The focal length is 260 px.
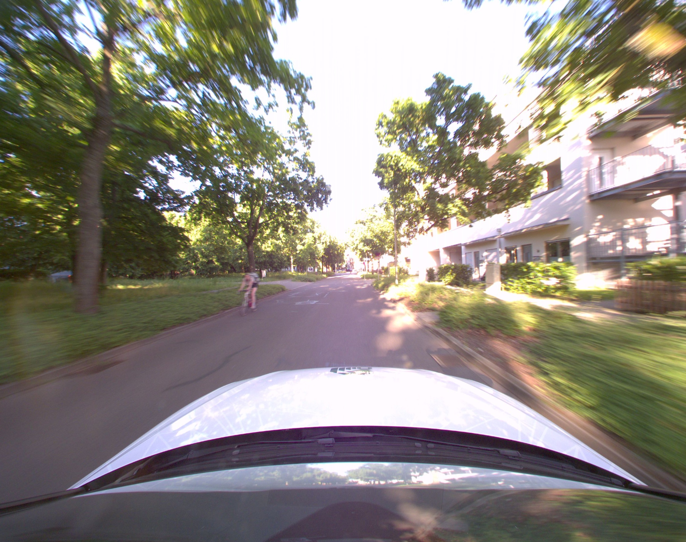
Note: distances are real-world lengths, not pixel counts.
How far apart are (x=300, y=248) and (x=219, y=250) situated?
11917 mm

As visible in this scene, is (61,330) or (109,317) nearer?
(61,330)

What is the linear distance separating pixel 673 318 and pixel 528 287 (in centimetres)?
857

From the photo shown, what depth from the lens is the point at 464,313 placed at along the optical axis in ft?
20.8

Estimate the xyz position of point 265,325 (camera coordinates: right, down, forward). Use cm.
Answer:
(-242, 162, 758)

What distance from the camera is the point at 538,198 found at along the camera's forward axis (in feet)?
49.7

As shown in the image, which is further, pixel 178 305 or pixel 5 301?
pixel 5 301

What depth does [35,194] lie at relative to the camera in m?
11.5

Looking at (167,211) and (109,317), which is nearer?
(109,317)

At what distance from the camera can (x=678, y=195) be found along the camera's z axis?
12060mm

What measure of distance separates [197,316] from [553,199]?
17.9 meters

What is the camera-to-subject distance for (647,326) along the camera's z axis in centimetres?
327

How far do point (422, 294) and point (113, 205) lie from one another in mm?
16329

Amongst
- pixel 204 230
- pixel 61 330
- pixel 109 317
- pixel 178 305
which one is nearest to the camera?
pixel 61 330

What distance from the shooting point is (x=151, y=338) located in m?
6.39

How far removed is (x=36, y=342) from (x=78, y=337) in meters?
0.51

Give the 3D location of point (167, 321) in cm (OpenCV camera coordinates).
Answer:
(-508, 146, 723)

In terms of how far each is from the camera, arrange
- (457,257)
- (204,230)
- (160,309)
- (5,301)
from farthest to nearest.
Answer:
(204,230) > (457,257) > (5,301) > (160,309)

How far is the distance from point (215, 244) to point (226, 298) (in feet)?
105

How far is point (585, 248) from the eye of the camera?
12.2 metres

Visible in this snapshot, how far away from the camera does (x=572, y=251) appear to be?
12.8 metres

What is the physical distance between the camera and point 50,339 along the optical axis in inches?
184

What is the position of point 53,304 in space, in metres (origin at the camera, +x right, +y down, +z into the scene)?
(-11.28, 1.34, 9.85)
